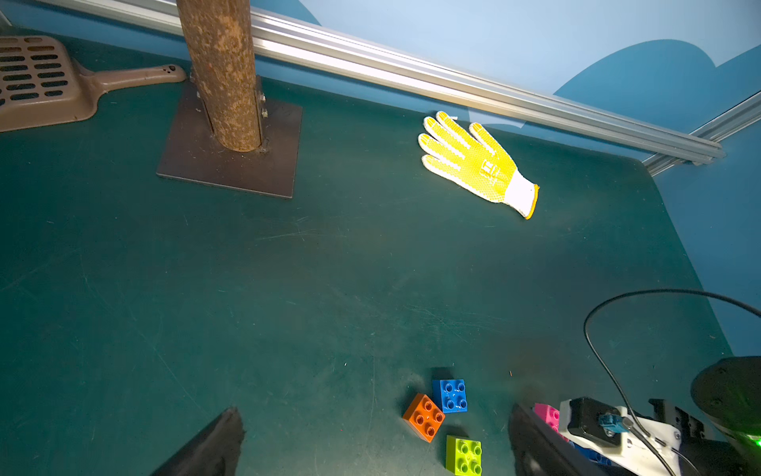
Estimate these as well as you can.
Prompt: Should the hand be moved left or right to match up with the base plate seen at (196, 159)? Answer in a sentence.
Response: From the hand's current position, the base plate is to the left.

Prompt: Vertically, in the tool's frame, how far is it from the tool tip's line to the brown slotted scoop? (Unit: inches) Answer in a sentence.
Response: In end-effector coordinates, the vertical delta from the gripper's pointing axis to the brown slotted scoop is 3.6 inches up.

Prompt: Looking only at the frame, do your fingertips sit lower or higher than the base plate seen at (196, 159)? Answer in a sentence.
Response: In the frame, the fingertips appear lower than the base plate seen at (196, 159).

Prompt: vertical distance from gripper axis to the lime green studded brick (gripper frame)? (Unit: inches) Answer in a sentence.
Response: For the arm to point straight at the lime green studded brick, its up/down shift in the gripper's own frame is 8.4 inches down.

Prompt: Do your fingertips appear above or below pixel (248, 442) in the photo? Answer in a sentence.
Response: The fingertips appear above pixel (248, 442) in the photo.

